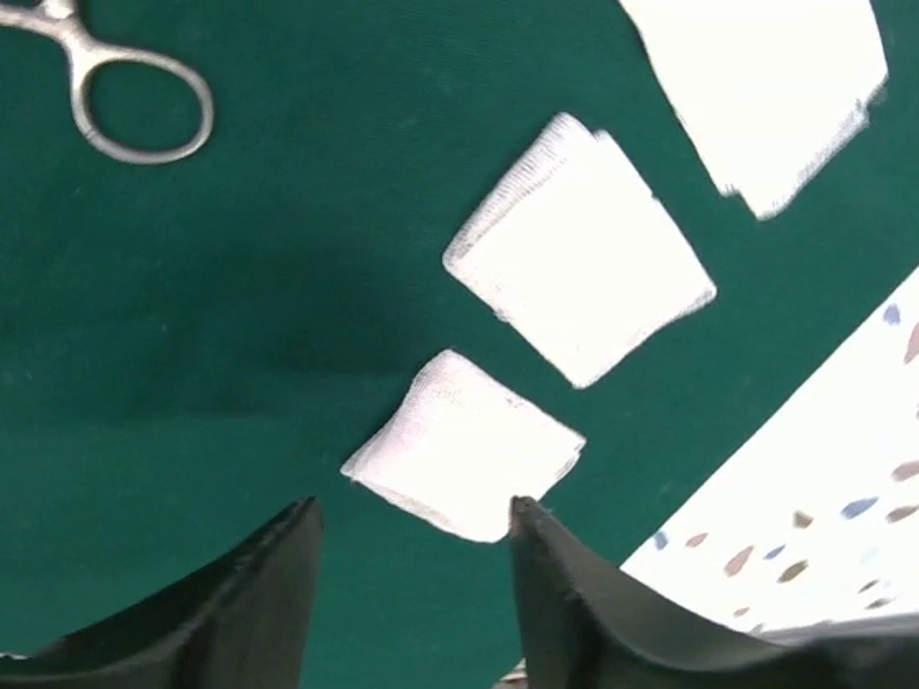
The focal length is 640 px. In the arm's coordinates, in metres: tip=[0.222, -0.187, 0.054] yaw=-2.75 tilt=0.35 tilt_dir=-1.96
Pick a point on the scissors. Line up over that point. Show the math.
Scissors: at (87, 53)
Where the gripper would land: (383, 403)
Error right in the picture ≈ -0.053 m
Error up in the picture ≈ 0.090 m
Picture right, in the arm's axes = (cos(yaw), sin(yaw)) = (cos(-2.75), sin(-2.75)) = (-0.924, -0.382)
Picture up, in the arm's axes = (-sin(yaw), cos(yaw)) = (0.382, -0.924)
Move = error right × picture right + error up × picture up = -0.053 × (-0.924, -0.382) + 0.090 × (0.382, -0.924) = (0.083, -0.063) m
New position = tip + move = (0.222, -0.187) + (0.083, -0.063) = (0.305, -0.250) m
Length of the move = √(0.083² + (-0.063)²) = 0.104 m
Already lined up (within 0.02 m)? 0.104 ≥ 0.02, so no
